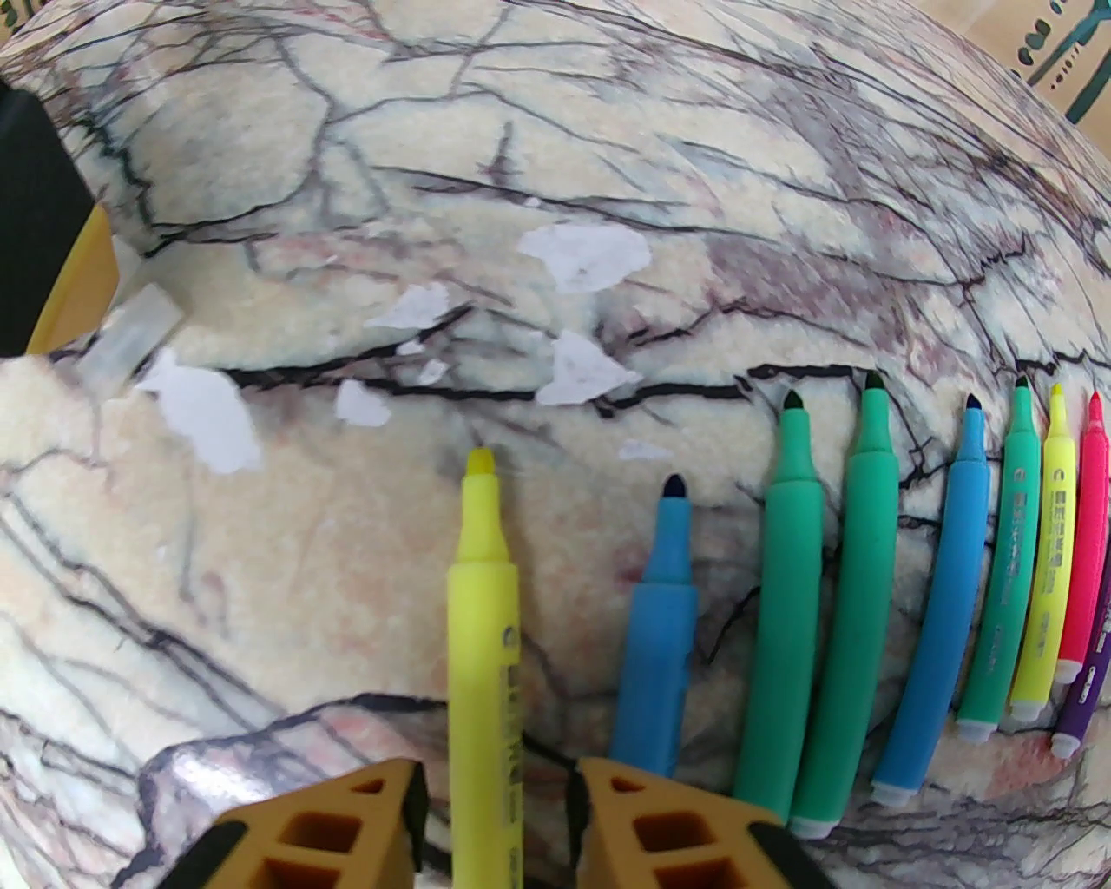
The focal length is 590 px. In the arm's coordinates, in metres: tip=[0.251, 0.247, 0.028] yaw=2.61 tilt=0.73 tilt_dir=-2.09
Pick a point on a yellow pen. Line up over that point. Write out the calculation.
Yellow pen: at (483, 606)
Spot straight below the gripper: (512, 717)
Error right in the image ≈ -0.006 m
Error up in the image ≈ 0.023 m
Image right, in the arm's axes = (cos(yaw), sin(yaw)) = (cos(2.61), sin(2.61)) = (-0.862, 0.507)
Image up, in the arm's axes = (-sin(yaw), cos(yaw)) = (-0.507, -0.862)
Move = error right × image right + error up × image up = -0.006 × (-0.862, 0.507) + 0.023 × (-0.507, -0.862) = (-0.006, -0.023) m
New position = tip + move = (0.251, 0.247) + (-0.006, -0.023) = (0.245, 0.224) m
Distance to move = √((-0.006)² + (-0.023)²) = 0.024 m
Lined up already (within 0.02 m)? 0.024 ≥ 0.02, so no
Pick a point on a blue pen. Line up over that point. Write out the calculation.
Blue pen: at (923, 708)
Spot straight below the gripper: (512, 717)
Error right in the image ≈ 0.105 m
Error up in the image ≈ -0.013 m
Image right, in the arm's axes = (cos(yaw), sin(yaw)) = (cos(2.61), sin(2.61)) = (-0.862, 0.507)
Image up, in the arm's axes = (-sin(yaw), cos(yaw)) = (-0.507, -0.862)
Move = error right × image right + error up × image up = 0.105 × (-0.862, 0.507) + (-0.013) × (-0.507, -0.862) = (-0.084, 0.064) m
New position = tip + move = (0.251, 0.247) + (-0.084, 0.064) = (0.167, 0.311) m
Distance to move = √((-0.084)² + 0.064²) = 0.106 m
Lined up already (within 0.02 m)? 0.106 ≥ 0.02, so no
